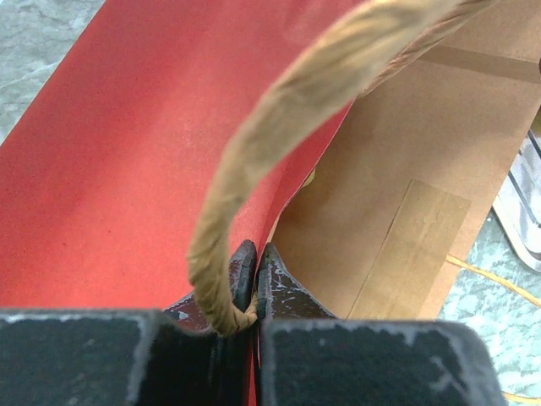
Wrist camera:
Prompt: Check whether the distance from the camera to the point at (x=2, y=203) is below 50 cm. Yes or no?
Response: yes

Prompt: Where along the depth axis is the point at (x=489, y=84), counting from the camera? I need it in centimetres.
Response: ~21.9 cm

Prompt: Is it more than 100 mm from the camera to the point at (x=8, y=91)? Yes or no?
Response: yes

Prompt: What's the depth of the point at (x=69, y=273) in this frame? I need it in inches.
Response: ~10.0 in

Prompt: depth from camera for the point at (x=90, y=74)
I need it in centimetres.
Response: ~27.3 cm

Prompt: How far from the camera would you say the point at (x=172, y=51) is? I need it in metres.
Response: ~0.276 m

